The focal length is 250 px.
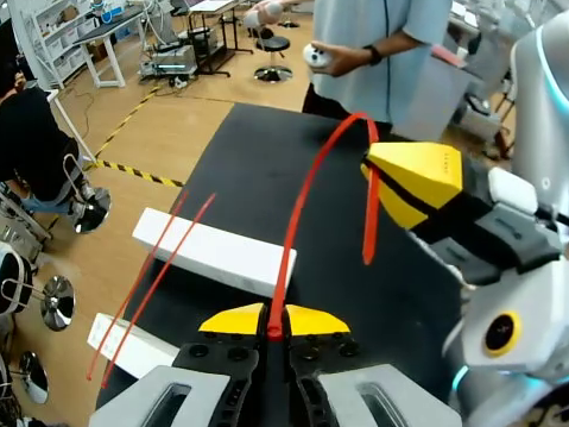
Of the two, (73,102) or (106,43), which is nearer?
(106,43)

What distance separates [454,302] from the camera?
0.44 meters

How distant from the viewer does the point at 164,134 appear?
1.76 meters

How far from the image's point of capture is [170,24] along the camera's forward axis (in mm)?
1936

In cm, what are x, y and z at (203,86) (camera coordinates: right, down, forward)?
(-77.8, -122.0, 211.8)

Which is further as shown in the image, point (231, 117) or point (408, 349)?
point (231, 117)

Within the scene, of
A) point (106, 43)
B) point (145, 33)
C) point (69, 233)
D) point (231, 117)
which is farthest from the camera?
point (145, 33)

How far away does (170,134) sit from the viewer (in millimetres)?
1766

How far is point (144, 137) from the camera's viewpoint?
1755 mm

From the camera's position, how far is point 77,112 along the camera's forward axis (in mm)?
2015

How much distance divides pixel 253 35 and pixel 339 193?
1.90 meters

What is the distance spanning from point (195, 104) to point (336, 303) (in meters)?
2.09

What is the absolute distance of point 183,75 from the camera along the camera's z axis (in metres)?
2.14

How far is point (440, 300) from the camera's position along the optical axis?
1.453 feet

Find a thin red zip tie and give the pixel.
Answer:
(298, 215)

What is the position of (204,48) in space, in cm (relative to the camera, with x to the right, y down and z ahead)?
(-81.2, -168.4, 208.2)

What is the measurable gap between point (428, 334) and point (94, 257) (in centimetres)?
169.9

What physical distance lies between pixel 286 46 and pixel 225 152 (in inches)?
70.73
